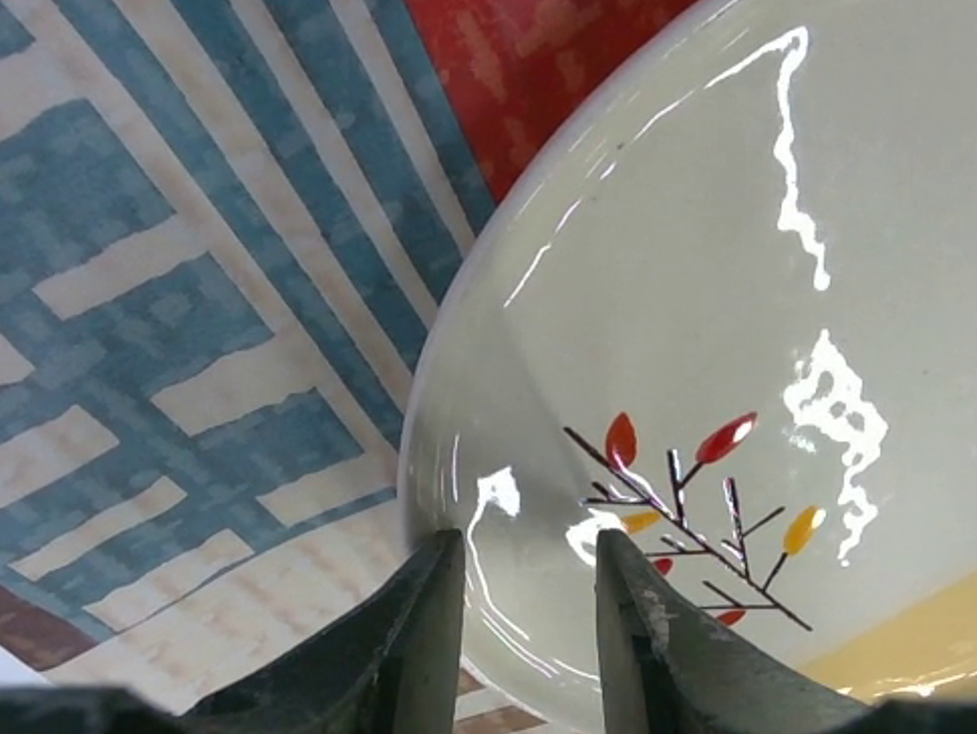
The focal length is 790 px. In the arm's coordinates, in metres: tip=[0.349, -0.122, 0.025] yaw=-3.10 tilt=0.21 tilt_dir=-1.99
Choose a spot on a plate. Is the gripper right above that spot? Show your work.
Plate: at (839, 251)
Where the gripper would land: (530, 529)
Offset right in the image ≈ 0.051 m
Offset up in the image ≈ 0.055 m
Image right, in the arm's axes = (cos(yaw), sin(yaw)) = (cos(-3.10), sin(-3.10)) = (-0.999, -0.042)
Image up, in the arm's axes = (-sin(yaw), cos(yaw)) = (0.042, -0.999)
Move = offset right · image right + offset up · image up = 0.051 · (-0.999, -0.042) + 0.055 · (0.042, -0.999) = (-0.049, -0.057) m
New position = tip + move = (0.349, -0.122) + (-0.049, -0.057) = (0.300, -0.179) m
Length of the move = √((-0.049)² + (-0.057)²) = 0.075 m
Lined up (within 0.02 m)? 0.075 ≥ 0.02, so no
